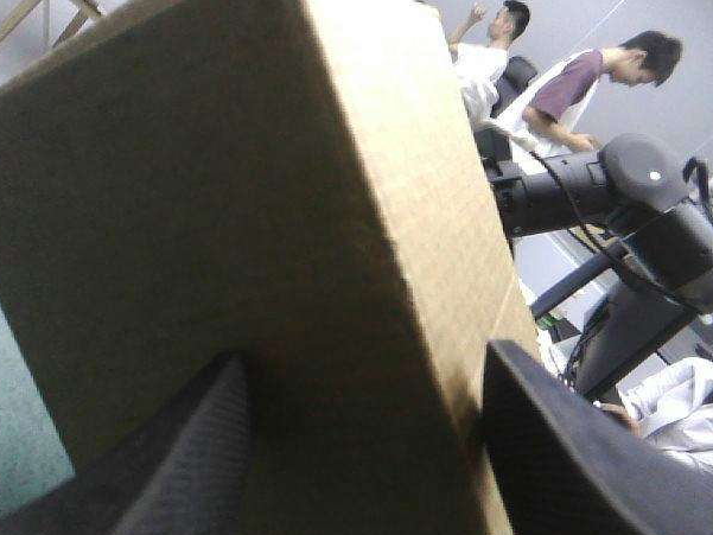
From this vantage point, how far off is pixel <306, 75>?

Along the camera's viewing axis, pixel <306, 75> is 9.4 cm out.

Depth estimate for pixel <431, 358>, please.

Pixel <431, 358> is at a depth of 10.5 cm.

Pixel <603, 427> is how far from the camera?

The camera is separated from pixel <603, 427> by 8.4 cm.

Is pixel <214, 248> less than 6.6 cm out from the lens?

No

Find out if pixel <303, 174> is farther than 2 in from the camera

Yes

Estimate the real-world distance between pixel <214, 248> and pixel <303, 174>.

As the crow flies, pixel <214, 248> to pixel <303, 174> is 2.5 cm.

